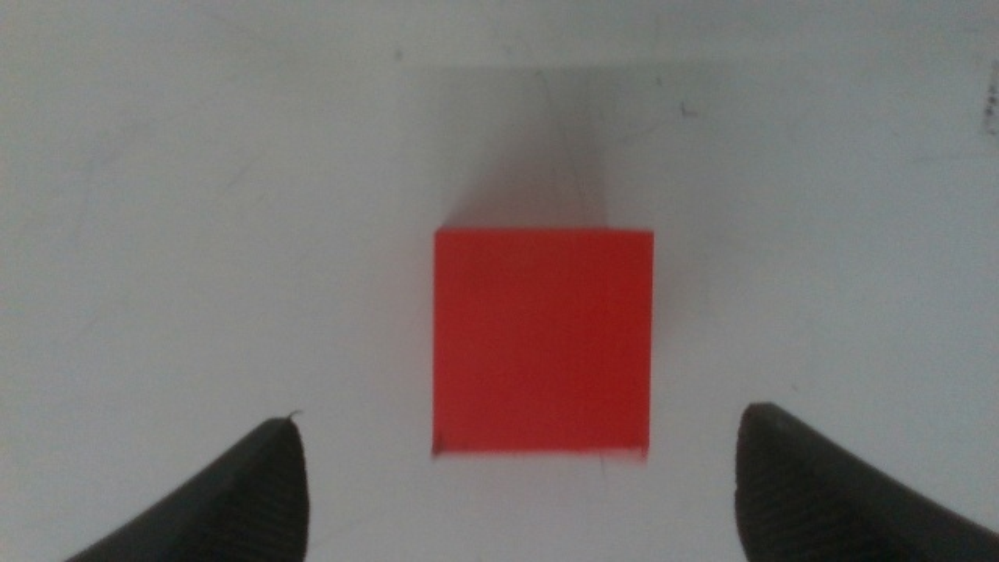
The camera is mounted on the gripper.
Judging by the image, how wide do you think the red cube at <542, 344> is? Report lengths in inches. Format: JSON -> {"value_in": 1.9}
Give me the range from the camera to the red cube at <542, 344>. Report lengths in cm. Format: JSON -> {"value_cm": 15.0}
